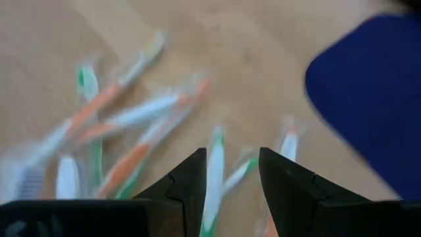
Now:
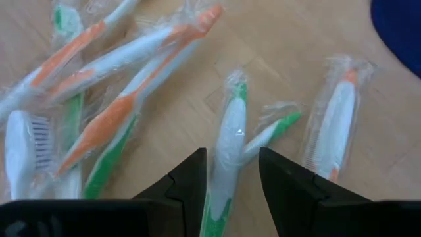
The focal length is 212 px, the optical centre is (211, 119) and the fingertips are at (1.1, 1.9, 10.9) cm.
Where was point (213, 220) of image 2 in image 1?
[205, 232]
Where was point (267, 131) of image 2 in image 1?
[242, 168]
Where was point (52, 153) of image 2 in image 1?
[85, 186]
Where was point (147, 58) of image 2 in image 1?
[160, 117]
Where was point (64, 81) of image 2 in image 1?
[90, 131]
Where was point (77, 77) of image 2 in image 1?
[102, 128]
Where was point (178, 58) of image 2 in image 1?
[180, 116]
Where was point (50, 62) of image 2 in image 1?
[79, 115]
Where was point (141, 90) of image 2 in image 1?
[154, 139]
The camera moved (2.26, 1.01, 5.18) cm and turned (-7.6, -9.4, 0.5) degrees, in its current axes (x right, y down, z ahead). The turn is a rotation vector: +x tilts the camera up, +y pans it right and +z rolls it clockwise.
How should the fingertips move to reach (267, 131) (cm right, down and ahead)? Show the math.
Match in image 1: (242, 168)
Lens distortion: small
Without the rotation = (242, 168) rotated by (7.6, 9.4, -0.5) degrees = (278, 140)
Parallax in x = 278 - 267 = 11 px
Pixels from centre = 278 - 211 = 67 px
Depth = (focal length * move right - pixels from centre * move ahead) / parallax = (212 * 2.26 - 67 * 5.18) / 11 = (479.12 - 347.06) / 11 = 132.06 / 11 = 12.0 cm
Right of the camera = (x - centre x) * depth / focal length = (267 - 211) * 12.0 / 212 = 3.2 cm
Down from the camera = (y - centre y) * depth / focal length = (131 - 119) * 12.0 / 212 = 0.7 cm
From the fingertips = (right, down, depth) - fingertips = (3.2, 0.7, 12.0) - (1.1, 1.9, 10.9) = (2.1, -1.2, 1.1) cm
Would closing now pinch that exact spot? maybe
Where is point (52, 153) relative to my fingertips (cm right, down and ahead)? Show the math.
Match in image 1: (85, 186)
Lens distortion: small
Without the rotation = (85, 186) rotated by (7.6, 9.4, -0.5) degrees = (132, 153)
Parallax in x = 132 - 52 = 80 px
Pixels from centre = 132 - 211 = -79 px
Depth = (focal length * move right - pixels from centre * move ahead) / parallax = (212 * 2.26 - (-79) * 5.18) / 80 = (479.12 - (-409.22)) / 80 = 888.34 / 80 = 11.1 cm
Right of the camera = (x - centre x) * depth / focal length = (52 - 211) * 11.1 / 212 = -8.3 cm
Down from the camera = (y - centre y) * depth / focal length = (153 - 119) * 11.1 / 212 = 1.8 cm
From the fingertips = (right, down, depth) - fingertips = (-8.3, 1.8, 11.1) - (1.1, 1.9, 10.9) = (-9.4, -0.1, 0.2) cm
Would closing now pinch that exact spot? no
